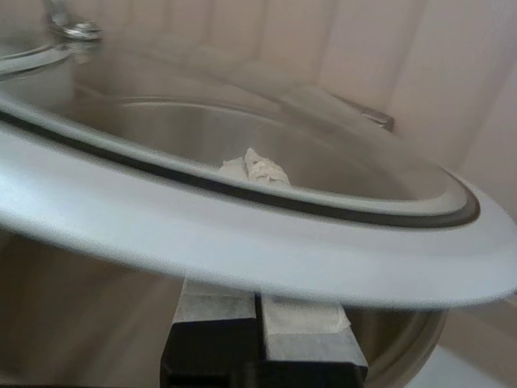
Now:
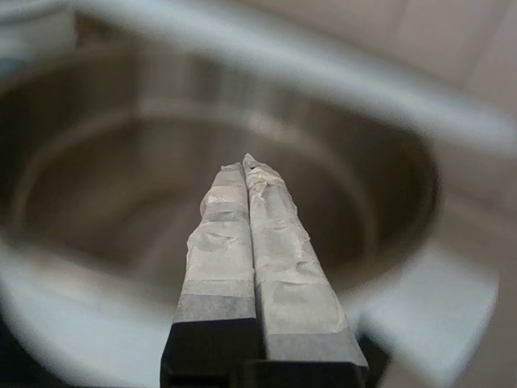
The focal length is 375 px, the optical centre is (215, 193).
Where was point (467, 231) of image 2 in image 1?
[476, 308]
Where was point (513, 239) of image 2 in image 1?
out of view
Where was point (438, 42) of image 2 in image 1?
[435, 107]
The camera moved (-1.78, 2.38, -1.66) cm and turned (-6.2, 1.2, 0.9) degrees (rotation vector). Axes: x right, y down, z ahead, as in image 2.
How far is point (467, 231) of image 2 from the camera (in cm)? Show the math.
Same point in image 1: (476, 308)
Lens distortion: small
Without the rotation = (476, 308) rotated by (6.2, -1.2, -0.9) degrees = (459, 260)
Disparity in y = 260 - 231 = 29 px
Pixels from centre = 260 - 193 = 67 px
Depth = (focal length * move down - pixels from centre * move ahead) / disparity = (375 * 2.38 - 67 * (-1.66)) / 29 = (892.5 - (-111.22)) / 29 = 1003.72 / 29 = 34.6 cm
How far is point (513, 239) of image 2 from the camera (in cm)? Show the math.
Same point in image 1: out of view, so can't triangulate
Depth by eye ~ 32.6 cm
